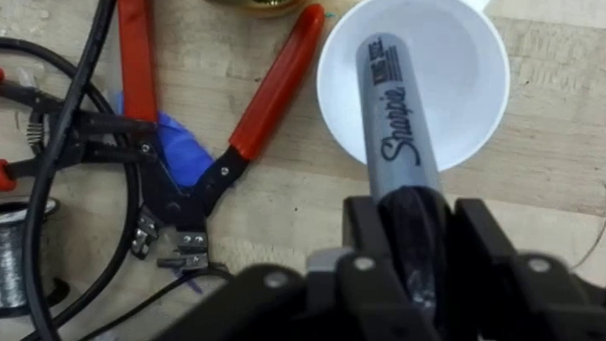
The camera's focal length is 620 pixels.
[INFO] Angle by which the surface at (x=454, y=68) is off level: 14 degrees
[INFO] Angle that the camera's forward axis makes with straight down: 17 degrees
